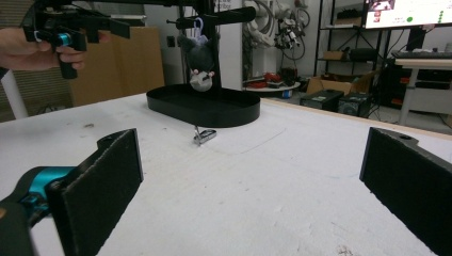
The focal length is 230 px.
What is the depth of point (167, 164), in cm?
29.7
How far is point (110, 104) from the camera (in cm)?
59.1
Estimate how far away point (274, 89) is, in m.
2.913
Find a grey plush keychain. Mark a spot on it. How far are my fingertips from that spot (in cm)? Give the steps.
Where the fingertips would meet: pixel (244, 141), depth ≈ 11.2 cm
Grey plush keychain: pixel (196, 45), depth ≈ 50.8 cm
Ahead = object depth - fingertip depth = 50.8 - 11.2 = 39.6 cm
Right of the fingertips ≈ -7.3 cm
Down from the fingertips ≈ -18.7 cm
Straight-line distance = √(ahead² + right² + down²) = √(39.6² + (-7.3)² + (-18.7)²) = 44.4 cm
